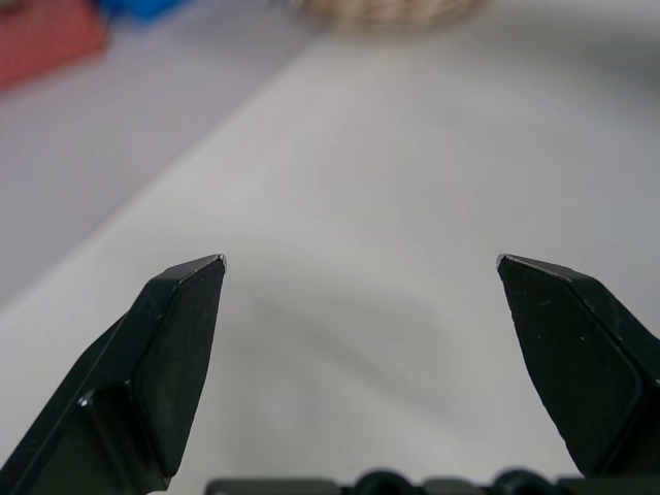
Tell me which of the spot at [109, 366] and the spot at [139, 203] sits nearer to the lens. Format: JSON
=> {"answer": "spot at [109, 366]"}
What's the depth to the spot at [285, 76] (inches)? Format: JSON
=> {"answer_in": 13.5}
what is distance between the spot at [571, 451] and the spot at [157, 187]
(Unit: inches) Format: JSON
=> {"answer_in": 11.3}
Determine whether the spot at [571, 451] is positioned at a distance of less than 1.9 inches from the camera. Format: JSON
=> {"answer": false}
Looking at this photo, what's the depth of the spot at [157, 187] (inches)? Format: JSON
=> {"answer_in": 11.5}
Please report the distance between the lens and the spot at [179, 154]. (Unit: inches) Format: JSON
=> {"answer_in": 12.1}
